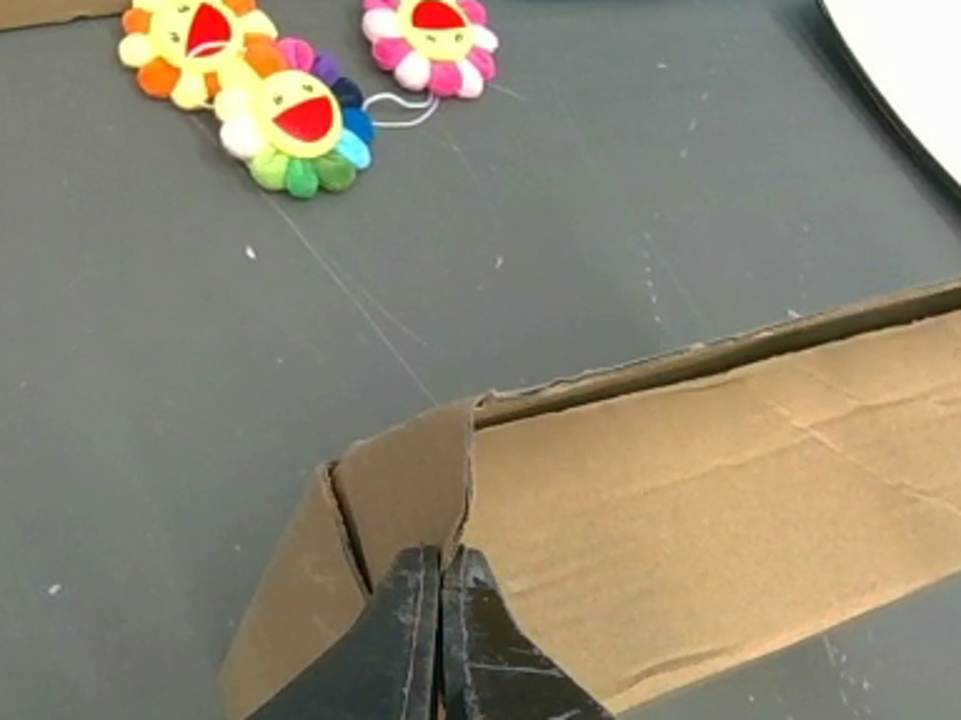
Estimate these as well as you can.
<question>Looking at this image, would you say the gripper sits to the right of the cardboard at pixel (686,511)?
(A) Yes (B) No</question>
<answer>B</answer>
<question>Does 70 mm of forward motion undershoot the cardboard at pixel (686,511), in terms of where the gripper's fingertips end up?
(A) No (B) Yes</question>
<answer>A</answer>
